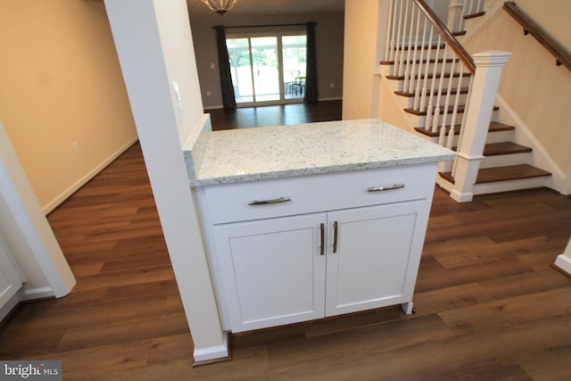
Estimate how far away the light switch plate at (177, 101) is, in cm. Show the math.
Edges: (174, 81), (181, 122)
Physical span ~ 13.8 cm
Apparent span = sqrt((181 - 174)**2 + (122 - 81)**2) = 42 px
Focal length ~ 290 px
Distance from the camera = focal length * physical span / apparent span = 290 * 13.8 / 42 = 95.3 cm
